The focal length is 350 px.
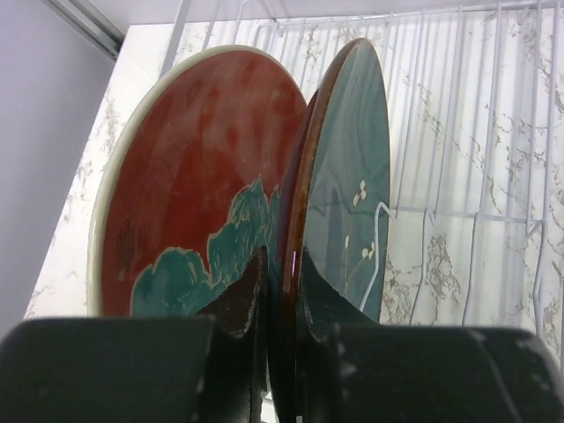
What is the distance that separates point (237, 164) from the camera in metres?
0.20

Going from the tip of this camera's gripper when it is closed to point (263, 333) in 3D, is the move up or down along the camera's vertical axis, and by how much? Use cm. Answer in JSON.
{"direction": "down", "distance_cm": 1.9}

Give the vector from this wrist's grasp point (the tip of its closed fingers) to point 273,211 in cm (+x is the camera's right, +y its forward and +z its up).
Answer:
(-0.8, 9.6, 2.0)

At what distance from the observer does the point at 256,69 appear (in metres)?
0.18

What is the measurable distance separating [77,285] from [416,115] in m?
0.41

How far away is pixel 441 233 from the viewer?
0.29m

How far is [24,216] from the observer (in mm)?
438

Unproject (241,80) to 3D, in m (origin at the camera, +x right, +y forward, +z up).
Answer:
(-0.024, 0.176, 0.068)

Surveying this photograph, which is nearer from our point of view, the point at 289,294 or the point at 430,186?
the point at 289,294

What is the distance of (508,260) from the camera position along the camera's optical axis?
0.871 feet

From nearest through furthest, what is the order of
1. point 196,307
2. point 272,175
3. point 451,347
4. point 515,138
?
1. point 451,347
2. point 196,307
3. point 272,175
4. point 515,138

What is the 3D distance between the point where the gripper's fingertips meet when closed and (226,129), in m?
0.07

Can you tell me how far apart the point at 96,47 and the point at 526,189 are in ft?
1.84

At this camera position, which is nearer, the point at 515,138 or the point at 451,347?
the point at 451,347

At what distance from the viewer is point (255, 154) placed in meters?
0.21

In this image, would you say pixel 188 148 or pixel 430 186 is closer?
pixel 188 148

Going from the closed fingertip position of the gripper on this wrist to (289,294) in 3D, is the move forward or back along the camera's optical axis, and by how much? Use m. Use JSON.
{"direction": "back", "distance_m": 0.054}

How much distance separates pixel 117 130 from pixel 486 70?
414mm

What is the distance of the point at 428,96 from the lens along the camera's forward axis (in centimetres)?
31.8

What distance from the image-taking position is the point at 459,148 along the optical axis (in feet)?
0.98

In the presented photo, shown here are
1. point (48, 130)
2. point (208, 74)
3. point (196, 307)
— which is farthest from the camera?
point (48, 130)

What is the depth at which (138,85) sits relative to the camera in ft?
1.45

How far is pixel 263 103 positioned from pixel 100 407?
0.19m

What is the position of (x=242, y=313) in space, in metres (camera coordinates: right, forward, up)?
(-0.010, 0.079, -0.023)

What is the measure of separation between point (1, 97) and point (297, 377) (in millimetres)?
488

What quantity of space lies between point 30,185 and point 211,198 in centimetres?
38.9

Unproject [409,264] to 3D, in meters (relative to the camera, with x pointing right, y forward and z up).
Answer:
(0.102, 0.288, -0.044)
